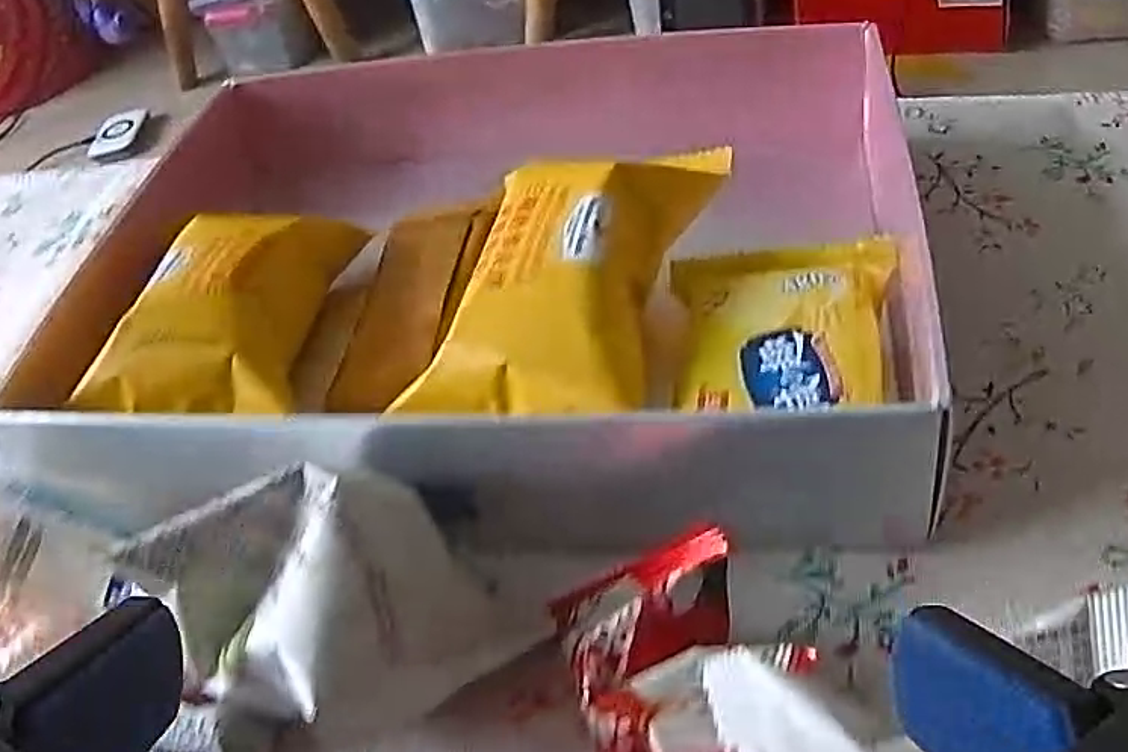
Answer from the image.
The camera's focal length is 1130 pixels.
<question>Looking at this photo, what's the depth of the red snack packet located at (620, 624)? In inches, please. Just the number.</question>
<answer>8.7</answer>
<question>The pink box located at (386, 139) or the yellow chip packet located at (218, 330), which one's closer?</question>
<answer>yellow chip packet</answer>
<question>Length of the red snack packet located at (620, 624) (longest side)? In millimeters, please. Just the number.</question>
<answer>37</answer>
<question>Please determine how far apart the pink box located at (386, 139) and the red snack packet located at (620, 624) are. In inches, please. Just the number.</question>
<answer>10.3</answer>
